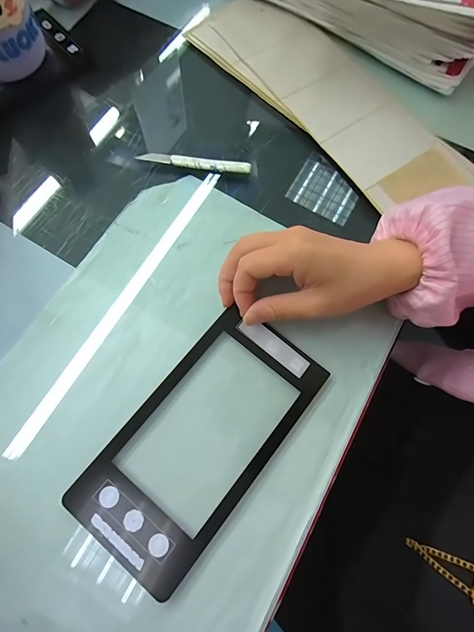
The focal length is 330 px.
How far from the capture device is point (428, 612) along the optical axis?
308 mm

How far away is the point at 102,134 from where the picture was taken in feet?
4.411

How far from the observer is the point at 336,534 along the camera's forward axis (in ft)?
1.223

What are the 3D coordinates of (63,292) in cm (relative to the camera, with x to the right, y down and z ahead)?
(-15.2, -2.1, 28.7)

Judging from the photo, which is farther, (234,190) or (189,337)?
(234,190)

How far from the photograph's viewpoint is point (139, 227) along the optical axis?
0.308 m

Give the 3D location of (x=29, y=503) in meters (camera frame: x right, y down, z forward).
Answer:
(-0.155, 0.140, 0.242)

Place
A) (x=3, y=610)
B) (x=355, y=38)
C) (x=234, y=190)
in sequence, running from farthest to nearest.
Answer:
(x=355, y=38), (x=234, y=190), (x=3, y=610)

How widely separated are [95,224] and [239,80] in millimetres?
225

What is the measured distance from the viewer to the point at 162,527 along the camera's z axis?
0.230 meters

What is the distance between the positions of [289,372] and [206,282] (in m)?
0.105

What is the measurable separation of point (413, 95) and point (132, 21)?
366 millimetres

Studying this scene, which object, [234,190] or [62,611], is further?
[234,190]

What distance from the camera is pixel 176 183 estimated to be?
32.3 centimetres

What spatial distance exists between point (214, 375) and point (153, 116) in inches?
43.46

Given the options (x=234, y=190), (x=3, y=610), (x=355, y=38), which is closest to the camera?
(x=3, y=610)

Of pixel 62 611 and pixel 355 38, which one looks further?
pixel 355 38

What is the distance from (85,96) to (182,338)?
402mm

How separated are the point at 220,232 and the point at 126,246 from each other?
88mm

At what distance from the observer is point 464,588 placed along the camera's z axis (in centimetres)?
30.0

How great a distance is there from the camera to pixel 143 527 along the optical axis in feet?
0.750

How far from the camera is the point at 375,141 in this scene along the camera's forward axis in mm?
341

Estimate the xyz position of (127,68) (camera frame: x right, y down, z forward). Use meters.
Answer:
(-0.158, -0.357, 0.477)
